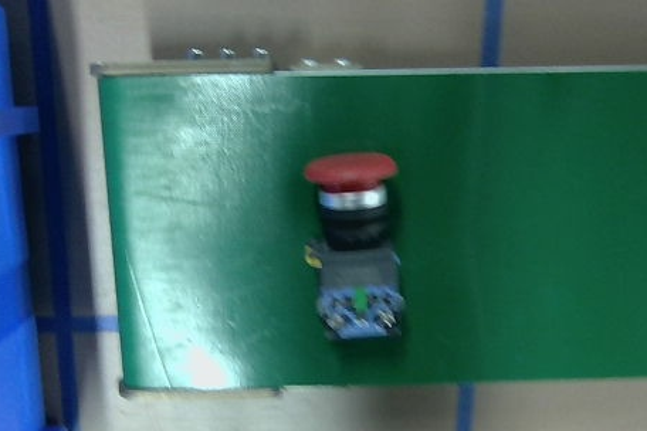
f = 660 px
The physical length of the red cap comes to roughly 1.6 inches.
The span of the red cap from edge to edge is 0.7 inches.
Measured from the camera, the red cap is 11.2 inches away.
